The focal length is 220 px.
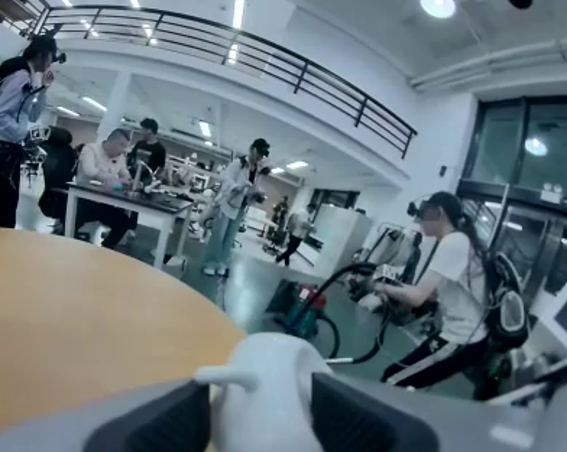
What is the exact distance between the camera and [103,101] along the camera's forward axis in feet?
10.34

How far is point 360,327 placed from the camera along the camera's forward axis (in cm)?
269.9

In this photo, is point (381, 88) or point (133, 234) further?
point (381, 88)

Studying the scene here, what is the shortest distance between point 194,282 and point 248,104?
271.4cm

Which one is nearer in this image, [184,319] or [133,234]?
[184,319]

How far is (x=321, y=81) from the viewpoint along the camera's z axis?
3.62 meters

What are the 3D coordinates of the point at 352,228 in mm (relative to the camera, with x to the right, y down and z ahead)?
(1412, 38, 4491)

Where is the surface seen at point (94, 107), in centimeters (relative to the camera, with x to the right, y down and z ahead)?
(-352.1, -255.4, 320.1)

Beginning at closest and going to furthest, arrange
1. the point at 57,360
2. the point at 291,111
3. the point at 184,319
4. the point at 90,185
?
the point at 57,360
the point at 184,319
the point at 90,185
the point at 291,111

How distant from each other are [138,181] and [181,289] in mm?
1328

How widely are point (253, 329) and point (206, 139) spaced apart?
486.9 cm

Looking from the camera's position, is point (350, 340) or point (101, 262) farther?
point (350, 340)

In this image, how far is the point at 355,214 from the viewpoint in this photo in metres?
4.53

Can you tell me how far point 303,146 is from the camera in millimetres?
4395

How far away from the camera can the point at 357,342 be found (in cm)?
222.6

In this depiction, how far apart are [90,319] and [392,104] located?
17.451 ft

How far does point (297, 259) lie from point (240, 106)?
3270 millimetres

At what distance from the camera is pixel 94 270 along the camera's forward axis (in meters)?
0.35

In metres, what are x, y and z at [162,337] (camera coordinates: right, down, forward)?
(-0.185, 0.168, 0.271)

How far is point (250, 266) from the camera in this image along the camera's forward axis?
125.71 inches

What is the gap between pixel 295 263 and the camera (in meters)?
4.70

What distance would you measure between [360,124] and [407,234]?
2143 mm

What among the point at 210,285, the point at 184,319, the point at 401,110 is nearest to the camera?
the point at 184,319
